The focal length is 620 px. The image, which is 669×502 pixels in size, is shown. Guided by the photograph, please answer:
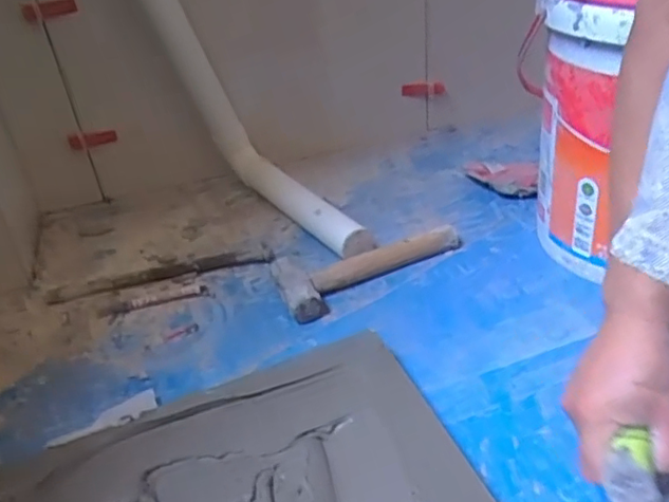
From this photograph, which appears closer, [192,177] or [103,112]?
[103,112]

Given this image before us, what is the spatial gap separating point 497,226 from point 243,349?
39.8 centimetres

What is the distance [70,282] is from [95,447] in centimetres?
33.9

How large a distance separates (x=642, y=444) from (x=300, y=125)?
886 mm

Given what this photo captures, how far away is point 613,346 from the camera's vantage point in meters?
0.434

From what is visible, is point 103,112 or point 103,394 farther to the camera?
point 103,112

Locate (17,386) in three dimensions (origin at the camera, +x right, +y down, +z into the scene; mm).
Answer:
(-345, 148, 687)

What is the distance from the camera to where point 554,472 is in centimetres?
52.7

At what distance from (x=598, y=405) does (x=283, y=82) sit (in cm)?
81.1

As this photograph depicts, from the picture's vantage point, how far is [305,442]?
52.6 centimetres

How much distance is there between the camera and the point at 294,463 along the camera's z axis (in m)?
0.509

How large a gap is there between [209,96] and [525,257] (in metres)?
0.561

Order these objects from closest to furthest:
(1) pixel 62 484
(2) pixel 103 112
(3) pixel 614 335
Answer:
1. (3) pixel 614 335
2. (1) pixel 62 484
3. (2) pixel 103 112

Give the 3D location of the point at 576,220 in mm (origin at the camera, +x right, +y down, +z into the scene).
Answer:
(286, -36, 719)

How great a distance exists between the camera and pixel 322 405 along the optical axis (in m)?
0.562

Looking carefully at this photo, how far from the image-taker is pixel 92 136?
978 mm

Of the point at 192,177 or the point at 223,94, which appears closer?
the point at 223,94

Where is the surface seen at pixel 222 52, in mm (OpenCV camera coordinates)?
(-168, -300, 953)

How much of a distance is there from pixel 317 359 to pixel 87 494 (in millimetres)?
234

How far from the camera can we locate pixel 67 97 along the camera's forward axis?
931mm

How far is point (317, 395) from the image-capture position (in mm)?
577

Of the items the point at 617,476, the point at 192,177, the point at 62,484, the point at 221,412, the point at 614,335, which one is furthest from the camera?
the point at 192,177

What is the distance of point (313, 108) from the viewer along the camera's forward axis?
115.4 centimetres
